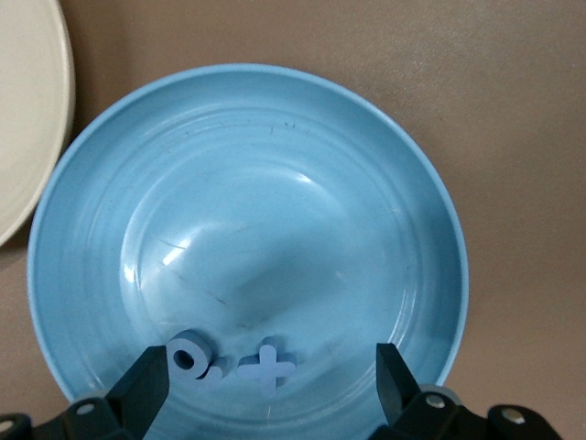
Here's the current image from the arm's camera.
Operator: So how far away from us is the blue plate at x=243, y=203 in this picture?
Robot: About 17.6 cm
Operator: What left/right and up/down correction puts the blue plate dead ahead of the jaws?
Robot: Left: 1.5 cm, then up: 6.7 cm
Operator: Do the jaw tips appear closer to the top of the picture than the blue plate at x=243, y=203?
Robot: No
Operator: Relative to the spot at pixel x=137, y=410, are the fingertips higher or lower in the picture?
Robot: Higher
